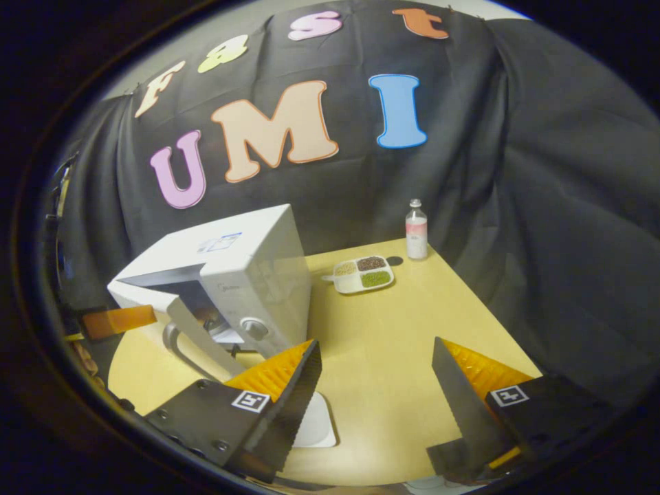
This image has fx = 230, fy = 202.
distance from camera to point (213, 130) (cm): 54.7
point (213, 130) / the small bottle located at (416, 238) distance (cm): 74.8
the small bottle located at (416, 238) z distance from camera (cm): 53.6
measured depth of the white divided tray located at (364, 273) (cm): 56.6
